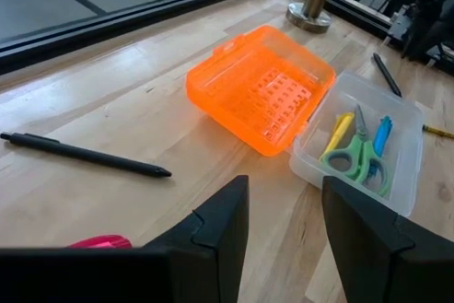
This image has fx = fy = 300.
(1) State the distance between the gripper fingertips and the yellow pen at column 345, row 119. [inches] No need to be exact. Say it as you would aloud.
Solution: twelve inches
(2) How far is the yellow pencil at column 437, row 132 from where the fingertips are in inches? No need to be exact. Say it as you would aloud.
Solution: eighteen inches
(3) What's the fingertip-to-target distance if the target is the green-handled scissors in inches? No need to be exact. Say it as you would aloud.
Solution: ten inches
